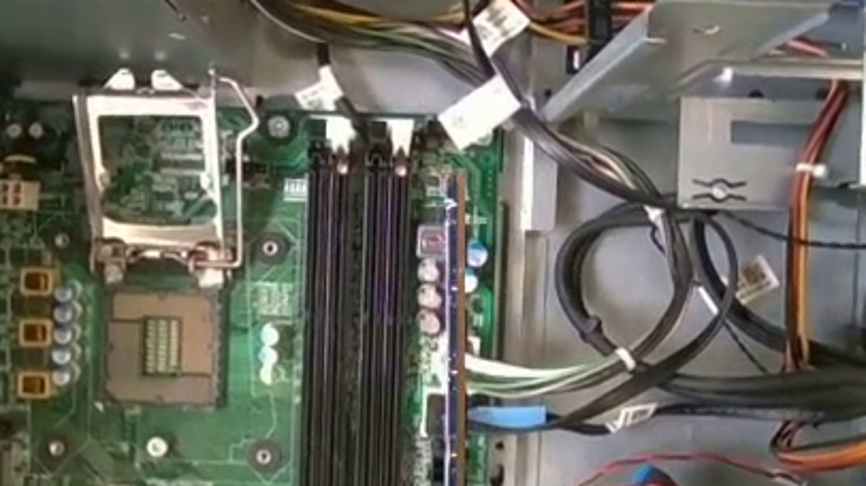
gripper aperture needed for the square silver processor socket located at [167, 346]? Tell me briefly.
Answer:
Close to 4.0 centimeters.
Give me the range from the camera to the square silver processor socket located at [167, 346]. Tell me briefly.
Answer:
Around 30.2 centimeters.
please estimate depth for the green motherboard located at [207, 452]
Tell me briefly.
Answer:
Looks like 30.5 centimeters.
